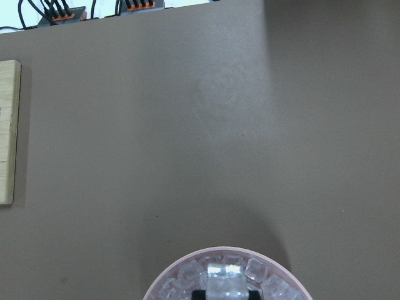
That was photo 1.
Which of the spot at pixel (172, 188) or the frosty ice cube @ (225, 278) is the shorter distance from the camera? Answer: frosty ice cube @ (225, 278)
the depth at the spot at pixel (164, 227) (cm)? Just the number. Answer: 41.5
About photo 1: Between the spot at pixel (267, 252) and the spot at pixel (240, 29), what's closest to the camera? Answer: spot at pixel (267, 252)
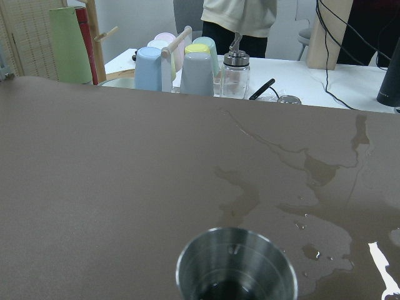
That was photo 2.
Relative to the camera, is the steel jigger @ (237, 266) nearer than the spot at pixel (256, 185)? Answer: Yep.
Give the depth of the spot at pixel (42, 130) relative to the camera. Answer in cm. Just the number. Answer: 42.6
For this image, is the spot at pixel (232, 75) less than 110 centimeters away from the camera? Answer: Yep.
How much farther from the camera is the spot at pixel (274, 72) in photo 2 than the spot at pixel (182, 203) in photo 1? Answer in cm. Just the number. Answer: 59.5
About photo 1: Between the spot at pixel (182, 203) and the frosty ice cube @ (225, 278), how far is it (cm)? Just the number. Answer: 24.9
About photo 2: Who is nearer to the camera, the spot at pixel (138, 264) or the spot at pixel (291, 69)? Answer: spot at pixel (138, 264)
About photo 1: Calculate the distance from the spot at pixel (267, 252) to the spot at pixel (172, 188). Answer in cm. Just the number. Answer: 15.9
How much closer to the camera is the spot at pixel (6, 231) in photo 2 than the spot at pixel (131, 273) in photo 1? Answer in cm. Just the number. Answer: 13.7
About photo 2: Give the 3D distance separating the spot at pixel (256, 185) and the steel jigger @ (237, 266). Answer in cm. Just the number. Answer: 20.7
